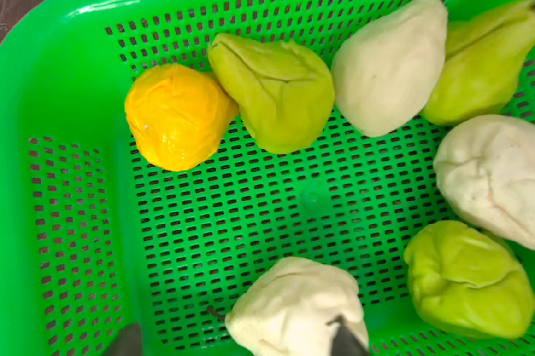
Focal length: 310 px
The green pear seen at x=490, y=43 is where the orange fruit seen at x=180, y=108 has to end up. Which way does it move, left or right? right
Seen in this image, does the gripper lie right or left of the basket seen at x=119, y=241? right
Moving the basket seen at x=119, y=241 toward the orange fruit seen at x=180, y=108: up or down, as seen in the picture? up
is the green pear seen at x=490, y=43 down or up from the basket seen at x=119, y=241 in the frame up
